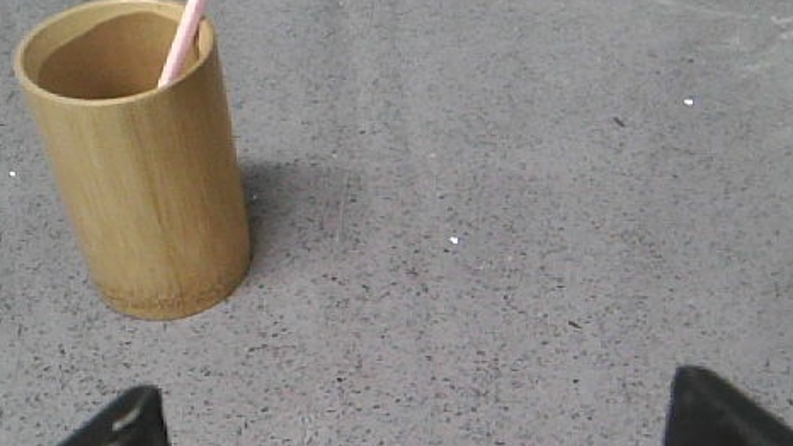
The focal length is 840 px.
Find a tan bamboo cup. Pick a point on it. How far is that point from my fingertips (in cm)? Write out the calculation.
Where the fingertips would meet: at (432, 440), depth ≈ 11.7 cm
Tan bamboo cup: at (138, 152), depth ≈ 33.2 cm
Ahead = object depth - fingertip depth = 33.2 - 11.7 = 21.5 cm
Right of the fingertips ≈ -11.1 cm
Down from the fingertips ≈ -5.5 cm
Total distance = sqrt(ahead^2 + right^2 + down^2) = sqrt(21.5^2 + (-11.1)^2 + (-5.5)^2) = 24.8 cm
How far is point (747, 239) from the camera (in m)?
0.46
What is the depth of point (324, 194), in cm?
47.4
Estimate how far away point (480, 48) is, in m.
0.59
